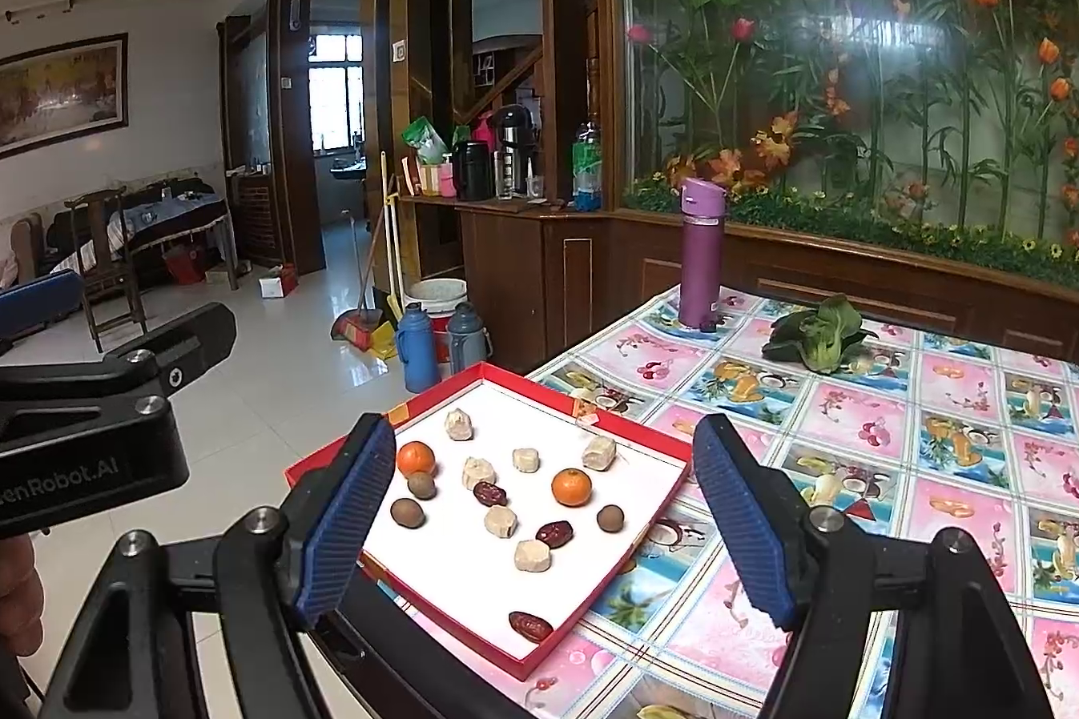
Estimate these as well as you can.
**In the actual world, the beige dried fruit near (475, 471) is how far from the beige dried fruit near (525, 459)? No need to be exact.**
2 inches.

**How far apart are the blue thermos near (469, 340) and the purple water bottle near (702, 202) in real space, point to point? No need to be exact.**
52 inches.

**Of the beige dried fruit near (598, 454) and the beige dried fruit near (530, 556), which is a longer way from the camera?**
The beige dried fruit near (598, 454).

